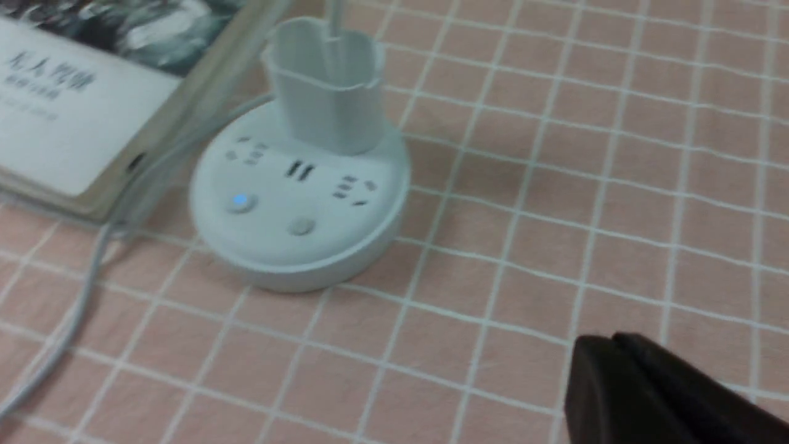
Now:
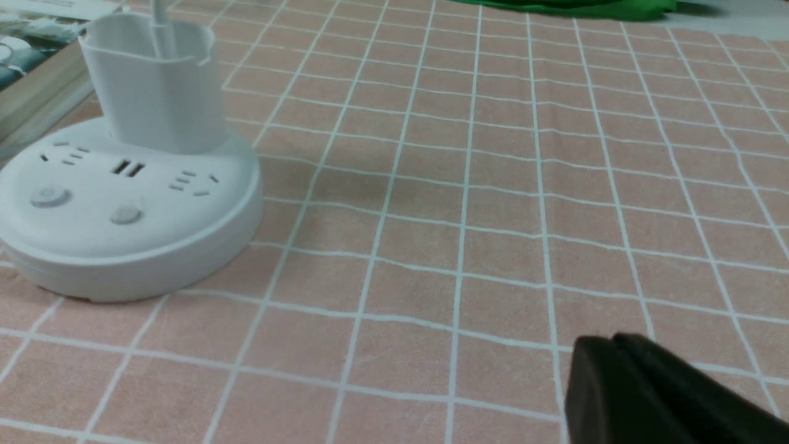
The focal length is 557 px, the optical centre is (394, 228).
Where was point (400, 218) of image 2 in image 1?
[533, 217]
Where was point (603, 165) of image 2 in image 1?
[756, 157]
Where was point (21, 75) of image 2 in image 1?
[203, 53]
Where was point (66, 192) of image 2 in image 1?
[253, 199]
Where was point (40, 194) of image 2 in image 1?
[232, 201]
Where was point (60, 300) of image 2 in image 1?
[249, 287]
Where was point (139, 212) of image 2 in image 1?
[311, 223]
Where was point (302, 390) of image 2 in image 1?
[436, 388]
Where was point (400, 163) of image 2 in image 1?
[541, 147]
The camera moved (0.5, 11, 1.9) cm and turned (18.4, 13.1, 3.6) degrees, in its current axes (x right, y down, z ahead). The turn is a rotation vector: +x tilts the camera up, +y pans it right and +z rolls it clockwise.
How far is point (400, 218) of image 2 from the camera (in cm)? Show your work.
Match in image 1: (533, 217)
Lens distortion: small
Without the rotation = (533, 217) rotated by (-18.4, -13.1, -3.6) degrees = (410, 394)
Shift in y = 394 − 218 = 176 px
Pixels from centre = 394 − 228 = 166 px
Depth = (focal length × move down − pixels from centre × move ahead) ÷ shift = (557 × 11 − 166 × 1.9) ÷ 176 = (6127 − 315.4) ÷ 176 = 5811.6 ÷ 176 = 33.0 cm
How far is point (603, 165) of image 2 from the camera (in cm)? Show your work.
Match in image 1: (756, 157)
Lens distortion: small
Without the rotation = (756, 157) rotated by (-18.4, -13.1, -3.6) degrees = (598, 319)
Shift in y = 319 − 165 = 154 px
Pixels from centre = 319 − 228 = 91 px
Depth = (focal length × move down − pixels from centre × move ahead) ÷ shift = (557 × 11 − 91 × 1.9) ÷ 154 = (6127 − 172.9) ÷ 154 = 5954.1 ÷ 154 = 38.7 cm
